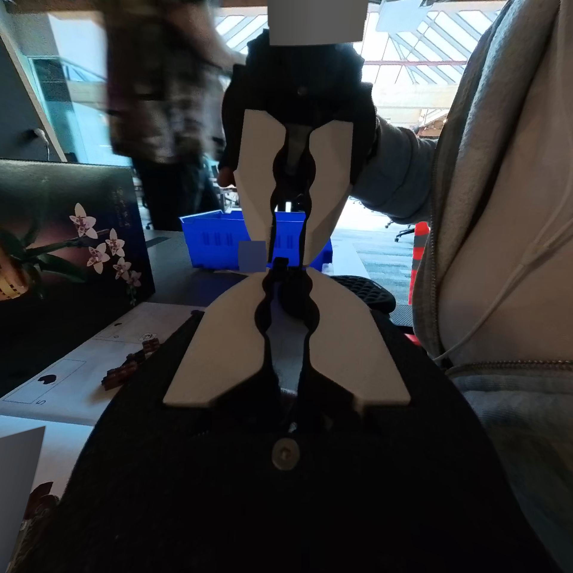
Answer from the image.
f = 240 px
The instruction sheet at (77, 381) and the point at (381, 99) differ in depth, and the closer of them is the instruction sheet at (77, 381).
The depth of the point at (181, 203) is 117.6 cm.
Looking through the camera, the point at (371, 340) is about 8.1 cm away.
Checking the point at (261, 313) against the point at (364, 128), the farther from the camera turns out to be the point at (364, 128).
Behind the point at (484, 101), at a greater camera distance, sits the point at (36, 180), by 6.4 cm.
